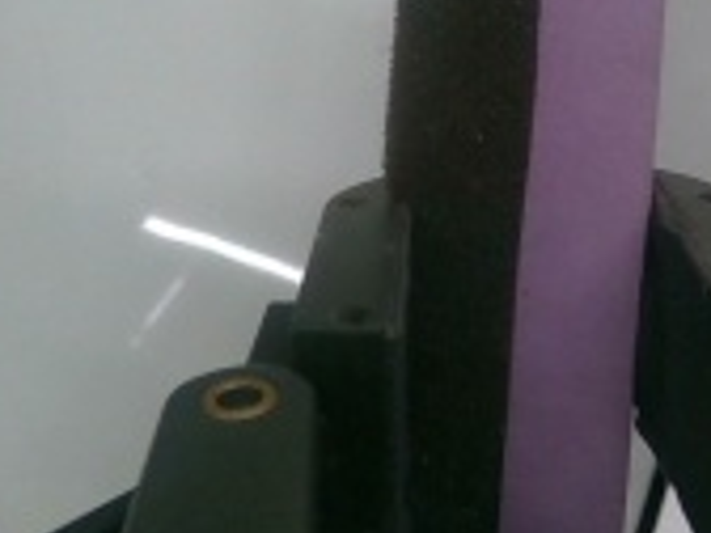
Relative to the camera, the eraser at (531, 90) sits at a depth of 4 in.
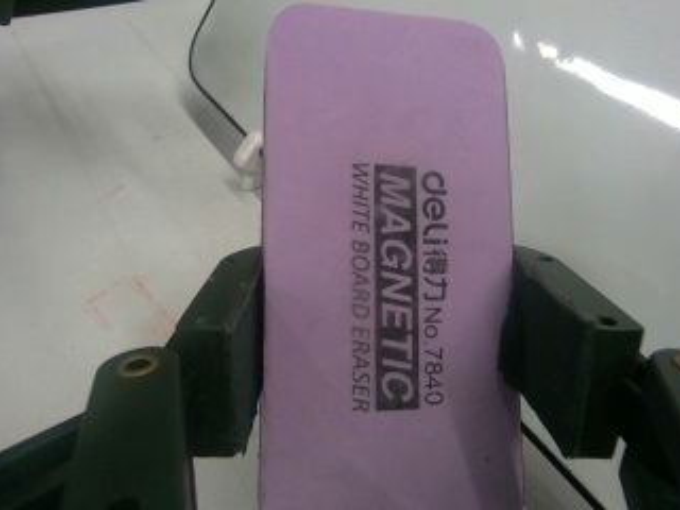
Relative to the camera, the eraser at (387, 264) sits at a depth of 3 in.
